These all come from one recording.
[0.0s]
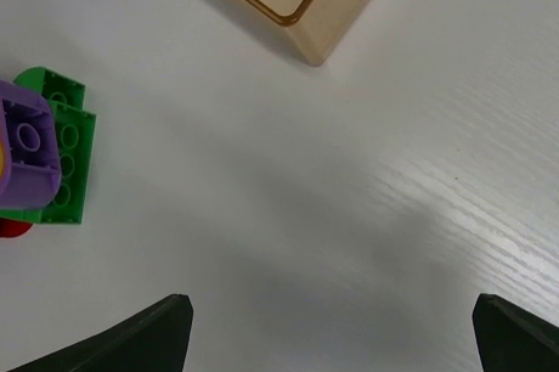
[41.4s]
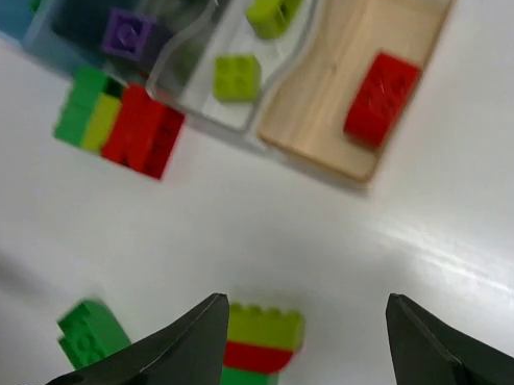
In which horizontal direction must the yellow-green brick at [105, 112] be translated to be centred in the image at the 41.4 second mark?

right

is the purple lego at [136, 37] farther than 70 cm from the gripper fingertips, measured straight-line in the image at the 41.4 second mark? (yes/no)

no

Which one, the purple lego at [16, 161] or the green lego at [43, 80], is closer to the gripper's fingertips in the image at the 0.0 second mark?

purple lego

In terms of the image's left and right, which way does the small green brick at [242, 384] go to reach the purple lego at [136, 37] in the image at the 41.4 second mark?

left

